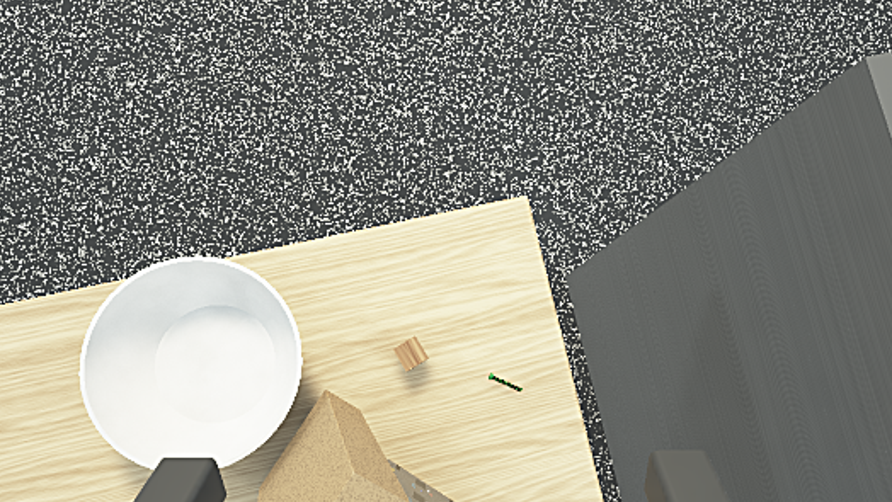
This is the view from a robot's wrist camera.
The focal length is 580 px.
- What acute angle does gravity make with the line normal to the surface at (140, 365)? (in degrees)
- 49°
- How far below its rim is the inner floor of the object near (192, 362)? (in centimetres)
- 4.6 centimeters
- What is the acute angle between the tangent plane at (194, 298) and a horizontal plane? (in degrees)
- 48°
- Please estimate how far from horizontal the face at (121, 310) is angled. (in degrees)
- 65°
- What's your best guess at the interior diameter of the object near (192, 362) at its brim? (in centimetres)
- 15.4 centimeters
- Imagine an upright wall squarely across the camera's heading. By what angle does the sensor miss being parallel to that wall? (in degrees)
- 78°
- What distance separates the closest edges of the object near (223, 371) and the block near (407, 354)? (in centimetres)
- 7.2 centimeters
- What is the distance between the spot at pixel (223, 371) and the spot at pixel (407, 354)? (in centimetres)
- 15.2 centimeters
